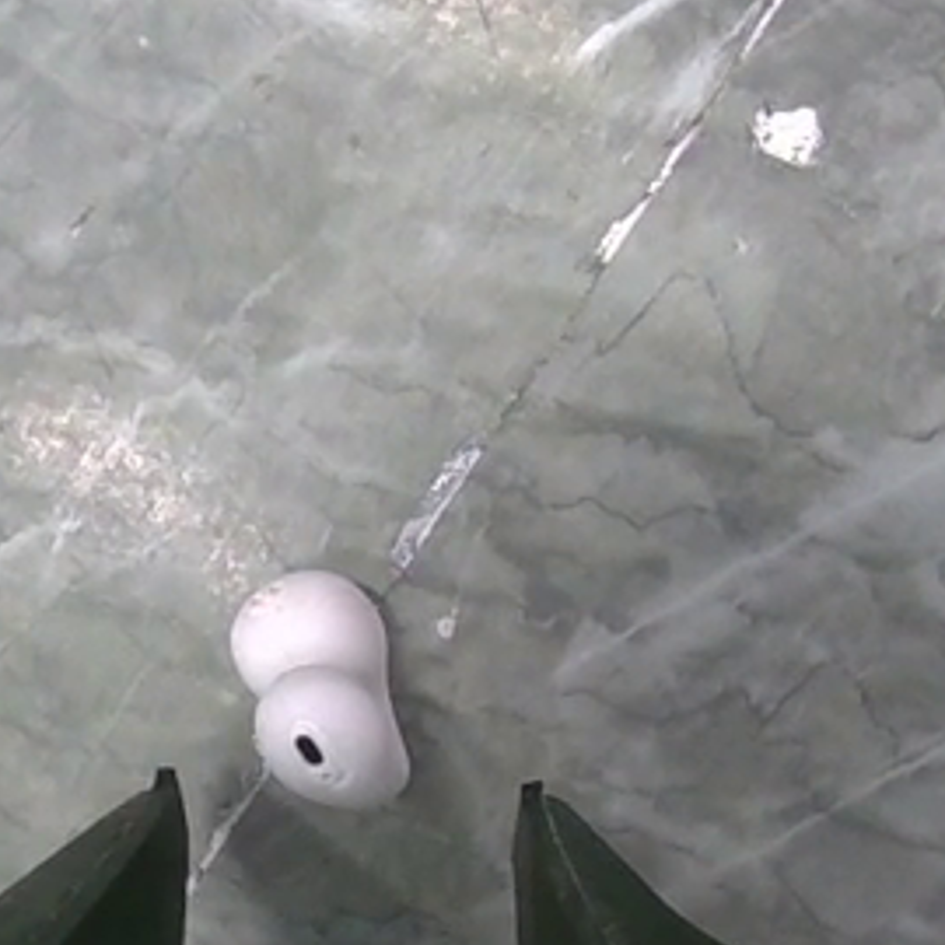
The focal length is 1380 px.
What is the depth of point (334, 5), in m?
0.139
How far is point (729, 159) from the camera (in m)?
0.138
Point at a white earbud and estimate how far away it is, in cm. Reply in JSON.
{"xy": [309, 645], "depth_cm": 14.1}
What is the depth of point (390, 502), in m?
0.151
